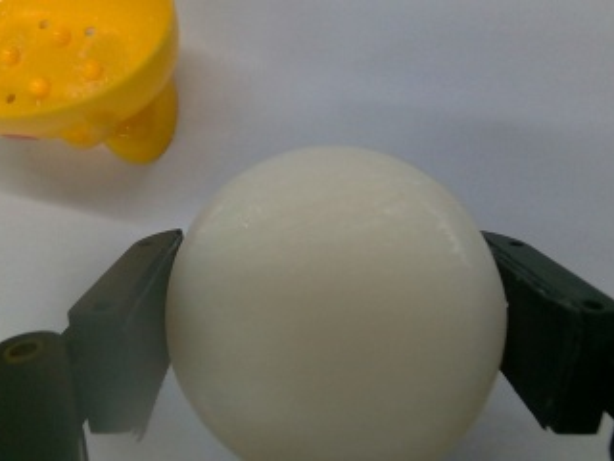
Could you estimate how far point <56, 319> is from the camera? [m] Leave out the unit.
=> 0.156
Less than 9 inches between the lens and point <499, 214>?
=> Yep
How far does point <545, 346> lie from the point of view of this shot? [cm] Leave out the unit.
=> 6.9
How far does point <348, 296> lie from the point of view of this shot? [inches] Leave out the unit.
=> 2.5
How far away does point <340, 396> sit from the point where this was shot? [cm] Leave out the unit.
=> 6.4
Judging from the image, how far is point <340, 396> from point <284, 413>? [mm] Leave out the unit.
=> 9
